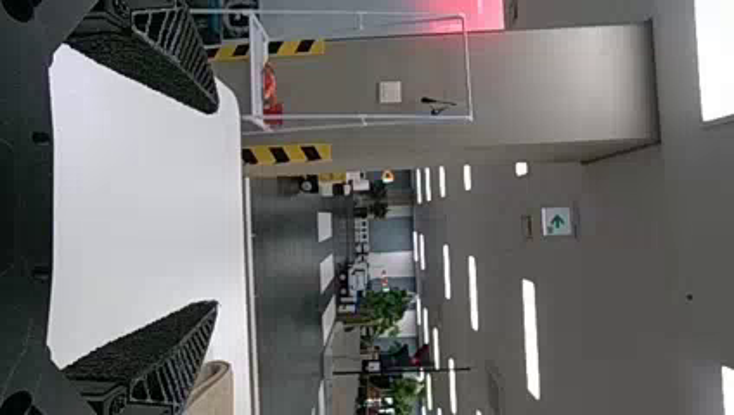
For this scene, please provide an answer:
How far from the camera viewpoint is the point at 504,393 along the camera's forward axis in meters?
5.031

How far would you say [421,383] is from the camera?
7.635m

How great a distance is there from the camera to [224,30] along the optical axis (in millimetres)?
2228

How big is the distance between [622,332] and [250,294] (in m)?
2.778

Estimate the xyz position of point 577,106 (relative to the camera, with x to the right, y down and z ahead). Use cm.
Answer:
(120.7, -57.4, 213.9)

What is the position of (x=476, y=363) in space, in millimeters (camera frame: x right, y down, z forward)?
(1799, 2594, 6118)

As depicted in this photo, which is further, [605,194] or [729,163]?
[605,194]

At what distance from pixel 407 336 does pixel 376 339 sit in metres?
0.697

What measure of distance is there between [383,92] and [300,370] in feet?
13.112

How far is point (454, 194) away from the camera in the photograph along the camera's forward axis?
7053 millimetres

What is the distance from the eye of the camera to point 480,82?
216.6cm

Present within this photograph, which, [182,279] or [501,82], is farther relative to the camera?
[501,82]

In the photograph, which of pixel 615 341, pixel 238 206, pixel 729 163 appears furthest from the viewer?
pixel 615 341

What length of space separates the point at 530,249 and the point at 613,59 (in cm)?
231.9

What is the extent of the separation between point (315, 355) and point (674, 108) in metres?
5.429

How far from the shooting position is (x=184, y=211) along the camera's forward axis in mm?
471

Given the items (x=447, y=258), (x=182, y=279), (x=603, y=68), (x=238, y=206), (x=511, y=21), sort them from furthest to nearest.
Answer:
(x=447, y=258) → (x=511, y=21) → (x=603, y=68) → (x=238, y=206) → (x=182, y=279)

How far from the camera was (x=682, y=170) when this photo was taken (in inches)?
77.86

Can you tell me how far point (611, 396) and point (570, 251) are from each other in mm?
1119

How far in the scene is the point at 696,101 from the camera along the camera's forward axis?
1.866 meters

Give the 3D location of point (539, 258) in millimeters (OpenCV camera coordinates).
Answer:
(1767, 540, 3836)

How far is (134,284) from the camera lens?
14.54 inches

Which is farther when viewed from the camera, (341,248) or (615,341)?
(341,248)
